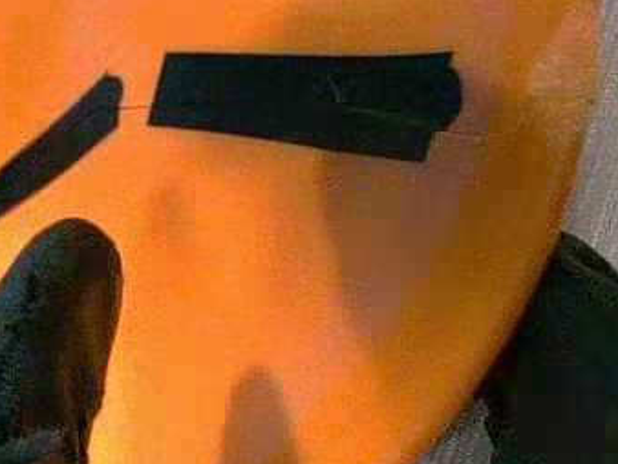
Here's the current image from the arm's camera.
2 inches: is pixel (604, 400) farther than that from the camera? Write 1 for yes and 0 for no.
1
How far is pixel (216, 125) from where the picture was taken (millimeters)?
Maybe 137 millimeters.
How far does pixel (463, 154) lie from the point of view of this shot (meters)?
It's 0.092 meters away.
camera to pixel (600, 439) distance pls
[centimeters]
Approximately 7.5 centimeters.
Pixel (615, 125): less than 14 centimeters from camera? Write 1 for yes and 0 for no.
1
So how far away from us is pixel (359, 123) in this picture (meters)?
0.112 meters, roughly.
